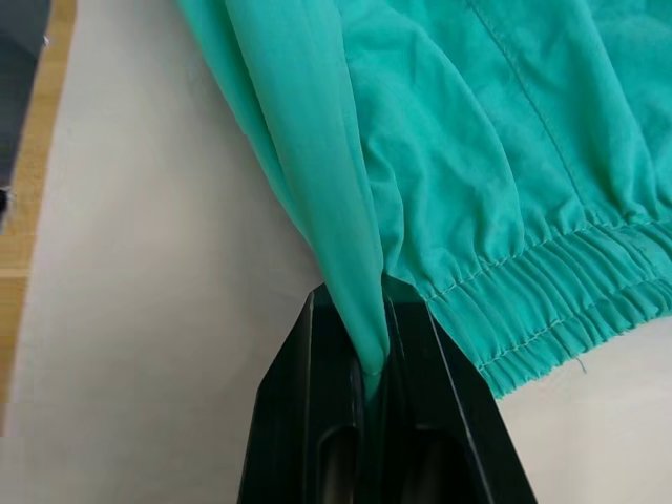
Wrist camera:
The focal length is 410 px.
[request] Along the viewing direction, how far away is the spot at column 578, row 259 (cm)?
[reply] 11.3 cm
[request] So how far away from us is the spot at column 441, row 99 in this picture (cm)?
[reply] 11.0 cm
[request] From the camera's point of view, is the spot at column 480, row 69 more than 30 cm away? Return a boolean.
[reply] false
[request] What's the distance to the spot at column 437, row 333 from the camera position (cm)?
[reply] 6.6 cm
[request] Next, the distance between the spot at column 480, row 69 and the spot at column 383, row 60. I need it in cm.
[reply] 3.0 cm
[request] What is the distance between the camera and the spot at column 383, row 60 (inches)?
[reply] 4.3 in
